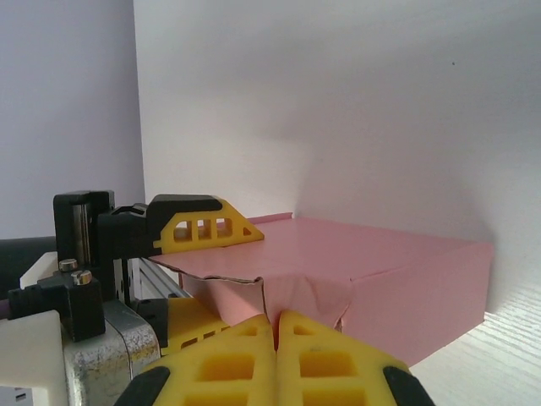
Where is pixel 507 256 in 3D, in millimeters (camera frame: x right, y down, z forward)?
(111, 25, 154)

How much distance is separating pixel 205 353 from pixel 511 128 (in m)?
0.16

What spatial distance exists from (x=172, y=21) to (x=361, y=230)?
40.7cm

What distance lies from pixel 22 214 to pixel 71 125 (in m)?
0.18

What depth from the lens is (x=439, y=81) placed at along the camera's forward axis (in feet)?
0.56

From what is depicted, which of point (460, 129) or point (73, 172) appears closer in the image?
point (460, 129)

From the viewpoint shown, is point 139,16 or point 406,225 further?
point 139,16

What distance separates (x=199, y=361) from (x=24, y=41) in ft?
2.29

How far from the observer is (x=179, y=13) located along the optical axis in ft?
1.39

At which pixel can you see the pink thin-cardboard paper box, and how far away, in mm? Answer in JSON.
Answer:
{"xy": [397, 279], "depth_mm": 115}

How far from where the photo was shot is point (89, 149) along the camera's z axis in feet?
2.08

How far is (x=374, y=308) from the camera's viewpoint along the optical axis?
0.11m

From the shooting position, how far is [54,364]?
9.6 cm

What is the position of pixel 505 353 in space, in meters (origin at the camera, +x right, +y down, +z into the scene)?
(0.113, 0.073, 0.159)

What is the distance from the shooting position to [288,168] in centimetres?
28.0

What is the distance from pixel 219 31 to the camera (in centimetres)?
34.7

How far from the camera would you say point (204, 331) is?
164mm
